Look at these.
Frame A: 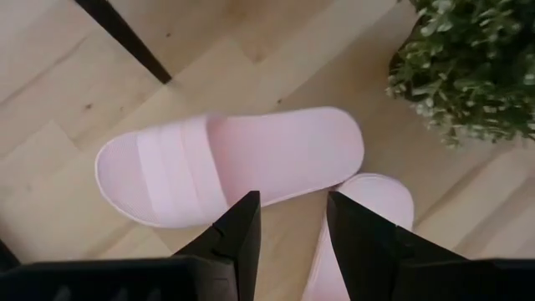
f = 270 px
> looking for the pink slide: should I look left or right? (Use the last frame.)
left
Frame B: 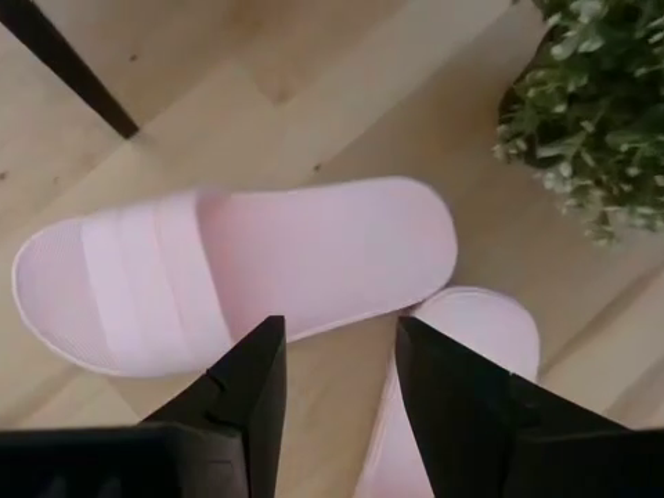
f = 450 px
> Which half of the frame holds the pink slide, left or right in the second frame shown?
left
